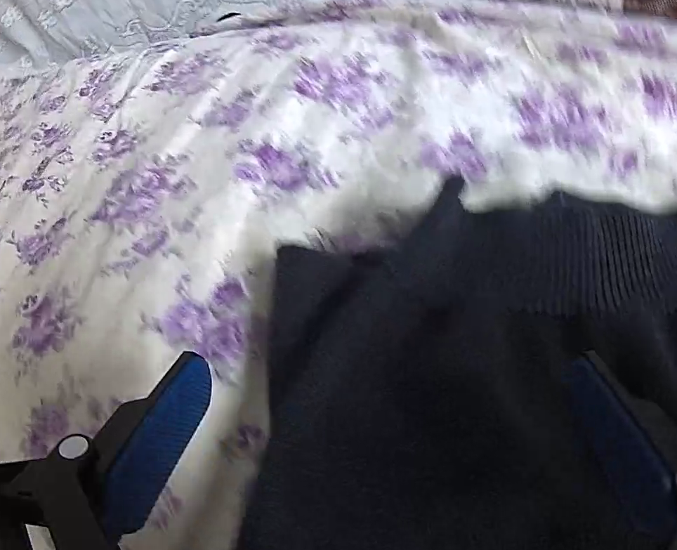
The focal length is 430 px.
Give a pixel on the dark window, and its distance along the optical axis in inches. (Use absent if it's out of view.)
absent
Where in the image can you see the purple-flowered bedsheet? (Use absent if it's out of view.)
<378, 140>
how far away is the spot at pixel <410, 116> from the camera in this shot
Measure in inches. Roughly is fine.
10 in
